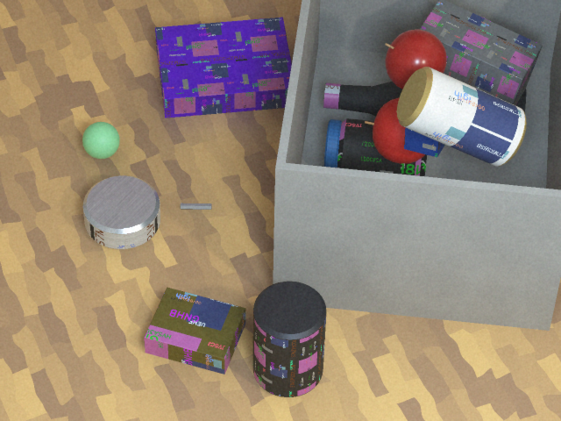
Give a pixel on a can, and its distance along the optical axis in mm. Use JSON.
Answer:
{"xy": [461, 117], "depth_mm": 1916}

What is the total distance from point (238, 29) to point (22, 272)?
41.9 centimetres

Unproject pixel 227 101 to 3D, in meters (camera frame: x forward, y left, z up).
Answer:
(2.207, 0.062, 0.128)

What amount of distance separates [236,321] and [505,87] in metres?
0.404

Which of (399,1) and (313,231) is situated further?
(399,1)

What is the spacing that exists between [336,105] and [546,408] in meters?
0.451

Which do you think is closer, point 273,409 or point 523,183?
point 273,409

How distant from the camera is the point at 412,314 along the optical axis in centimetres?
203.3

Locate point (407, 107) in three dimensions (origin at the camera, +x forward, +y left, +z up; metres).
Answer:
(1.930, -0.130, 0.105)

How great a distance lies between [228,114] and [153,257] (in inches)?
9.05

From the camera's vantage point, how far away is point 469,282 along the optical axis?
1980 mm

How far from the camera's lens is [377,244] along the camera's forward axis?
1949mm

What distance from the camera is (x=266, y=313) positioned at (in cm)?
189.8

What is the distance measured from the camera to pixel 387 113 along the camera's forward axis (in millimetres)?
2052

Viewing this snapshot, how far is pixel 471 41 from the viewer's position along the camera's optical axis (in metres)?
2.101

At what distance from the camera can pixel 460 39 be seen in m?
2.099

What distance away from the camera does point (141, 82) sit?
7.394ft
